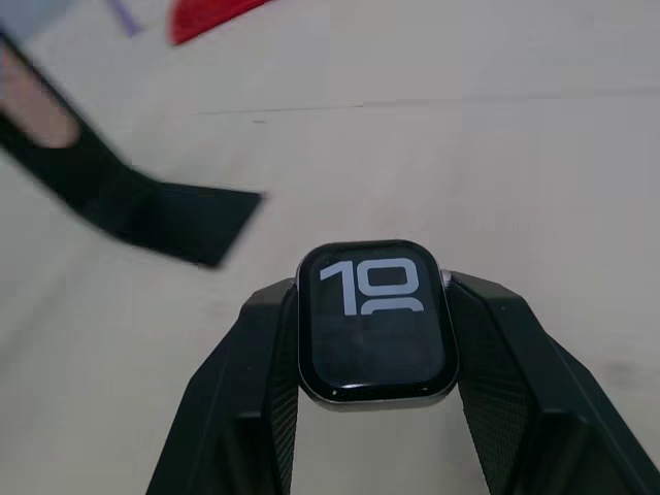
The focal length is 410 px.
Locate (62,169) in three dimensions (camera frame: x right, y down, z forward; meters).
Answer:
(-0.156, -0.045, 0.236)

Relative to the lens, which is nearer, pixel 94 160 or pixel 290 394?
pixel 290 394

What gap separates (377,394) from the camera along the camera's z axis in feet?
0.266

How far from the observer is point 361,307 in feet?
0.292

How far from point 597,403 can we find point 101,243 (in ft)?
1.012

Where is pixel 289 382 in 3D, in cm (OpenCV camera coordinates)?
(-0.7, 2.6, 7.7)

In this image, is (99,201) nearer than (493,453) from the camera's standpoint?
No

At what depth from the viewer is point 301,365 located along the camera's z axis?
0.278 ft

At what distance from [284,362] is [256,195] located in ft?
0.632

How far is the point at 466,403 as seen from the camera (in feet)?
0.278

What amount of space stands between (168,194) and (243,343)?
0.243 m

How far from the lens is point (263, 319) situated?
0.256ft

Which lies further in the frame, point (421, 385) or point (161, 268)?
point (161, 268)

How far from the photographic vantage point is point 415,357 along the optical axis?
0.083 meters

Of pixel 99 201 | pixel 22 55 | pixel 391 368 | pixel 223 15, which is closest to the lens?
pixel 391 368

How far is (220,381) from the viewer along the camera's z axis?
0.208 ft

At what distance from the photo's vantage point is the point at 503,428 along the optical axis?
6.6cm

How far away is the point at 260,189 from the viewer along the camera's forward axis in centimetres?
25.9

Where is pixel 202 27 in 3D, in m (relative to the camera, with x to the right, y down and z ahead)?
(-0.145, -0.253, 0.464)

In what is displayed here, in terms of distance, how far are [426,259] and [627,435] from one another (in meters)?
0.049

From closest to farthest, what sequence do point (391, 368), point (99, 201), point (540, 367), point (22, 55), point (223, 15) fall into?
point (540, 367) → point (391, 368) → point (22, 55) → point (99, 201) → point (223, 15)

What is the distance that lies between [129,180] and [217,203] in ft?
0.210
